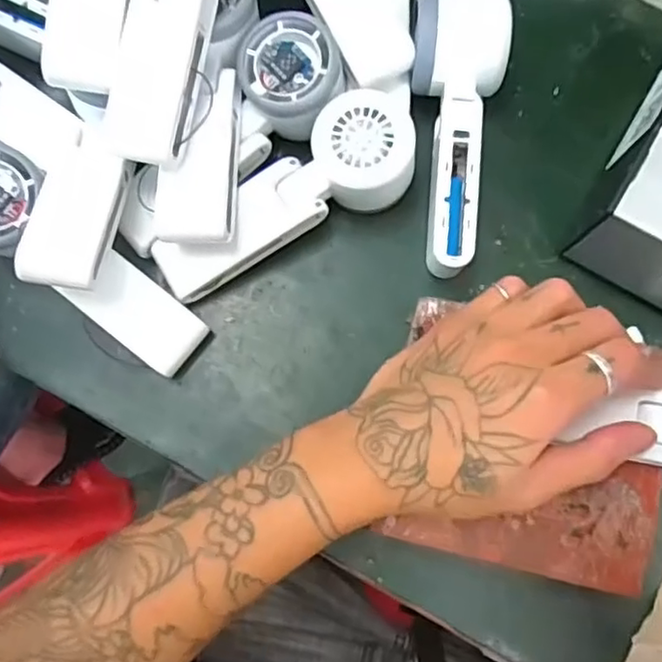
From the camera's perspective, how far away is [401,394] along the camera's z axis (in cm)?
31.0

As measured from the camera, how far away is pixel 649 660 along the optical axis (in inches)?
13.91

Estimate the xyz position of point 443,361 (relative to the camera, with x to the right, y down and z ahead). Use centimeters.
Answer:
(5.4, 1.5, 30.5)

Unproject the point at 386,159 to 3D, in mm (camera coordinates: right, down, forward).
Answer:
(31, -95, 356)

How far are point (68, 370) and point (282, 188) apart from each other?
167 mm

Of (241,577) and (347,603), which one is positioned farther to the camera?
(347,603)

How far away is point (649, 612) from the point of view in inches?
14.27

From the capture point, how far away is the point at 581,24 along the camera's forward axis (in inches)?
16.51

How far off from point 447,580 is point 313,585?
19.5cm

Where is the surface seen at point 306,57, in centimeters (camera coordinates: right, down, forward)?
(-1.4, -15.7, 36.9)

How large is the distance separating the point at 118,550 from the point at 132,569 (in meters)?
0.01

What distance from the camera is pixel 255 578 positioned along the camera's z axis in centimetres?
30.0

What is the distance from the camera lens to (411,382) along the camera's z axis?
310 millimetres

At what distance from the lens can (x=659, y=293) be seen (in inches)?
15.19

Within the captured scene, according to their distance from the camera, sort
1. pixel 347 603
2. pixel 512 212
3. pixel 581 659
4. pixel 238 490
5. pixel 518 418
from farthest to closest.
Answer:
pixel 347 603
pixel 512 212
pixel 581 659
pixel 238 490
pixel 518 418

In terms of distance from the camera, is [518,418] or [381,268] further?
[381,268]

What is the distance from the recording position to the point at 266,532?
296 millimetres

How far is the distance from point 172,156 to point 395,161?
0.394 feet

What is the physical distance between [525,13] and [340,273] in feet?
0.69

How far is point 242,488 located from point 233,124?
20.4cm

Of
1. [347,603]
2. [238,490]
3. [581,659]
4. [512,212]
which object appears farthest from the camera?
[347,603]

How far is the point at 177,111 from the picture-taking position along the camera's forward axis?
13.08 inches

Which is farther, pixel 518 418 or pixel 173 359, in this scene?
pixel 173 359
